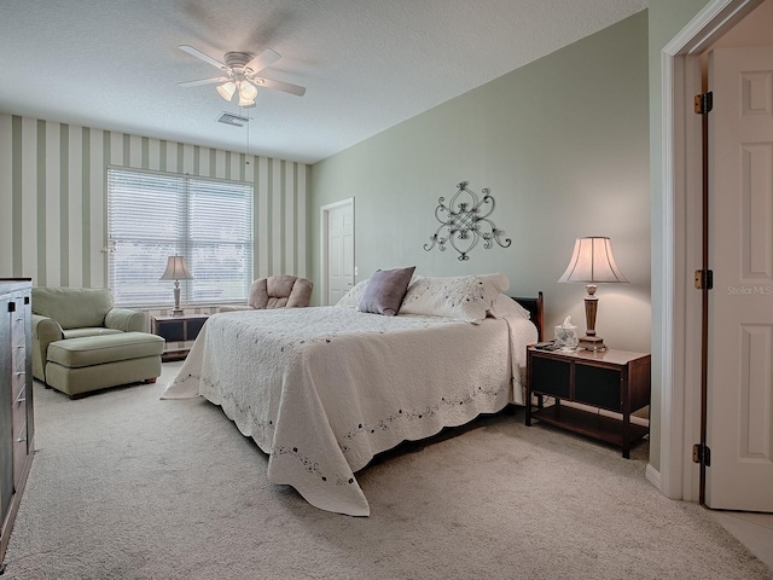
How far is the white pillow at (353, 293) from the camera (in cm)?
401.6
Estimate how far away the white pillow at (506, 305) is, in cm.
311.6
